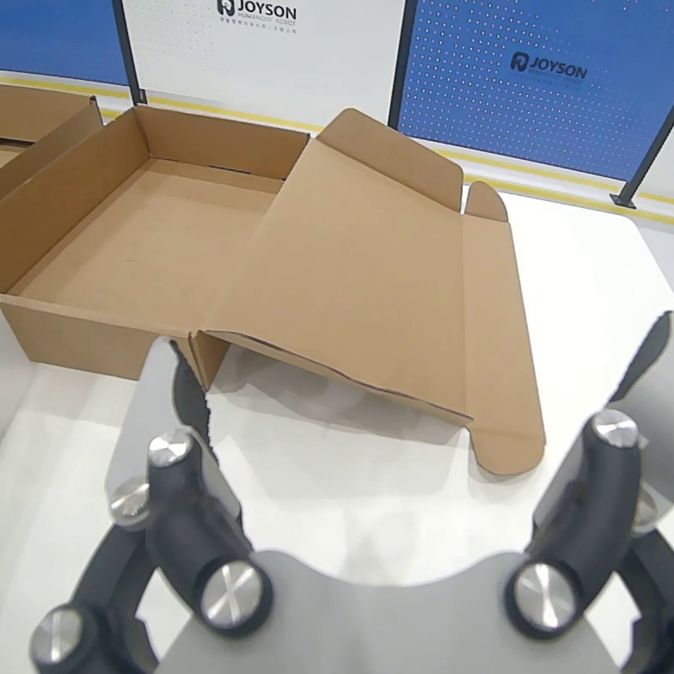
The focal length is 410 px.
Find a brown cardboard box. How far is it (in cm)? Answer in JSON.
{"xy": [353, 271], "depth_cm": 35.9}
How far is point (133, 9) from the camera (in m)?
2.04
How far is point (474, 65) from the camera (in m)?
2.13
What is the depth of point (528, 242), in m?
0.51
